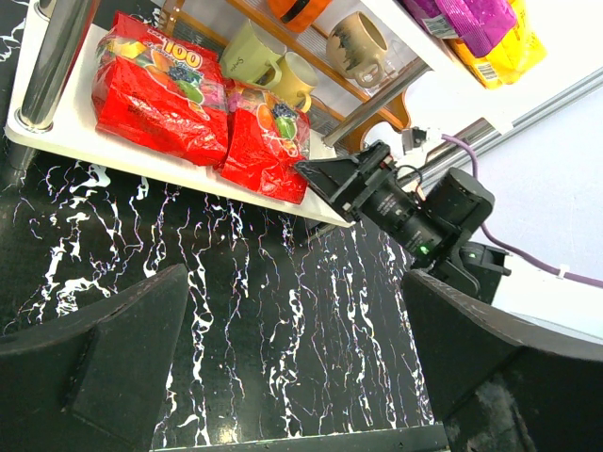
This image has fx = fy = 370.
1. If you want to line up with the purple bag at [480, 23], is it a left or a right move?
Pretty sure it's right.
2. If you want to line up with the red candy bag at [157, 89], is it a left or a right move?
Pretty sure it's left.
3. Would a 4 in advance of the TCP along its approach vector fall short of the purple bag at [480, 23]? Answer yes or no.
Yes
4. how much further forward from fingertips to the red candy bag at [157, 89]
Roughly 27.5 cm ahead of the tips.
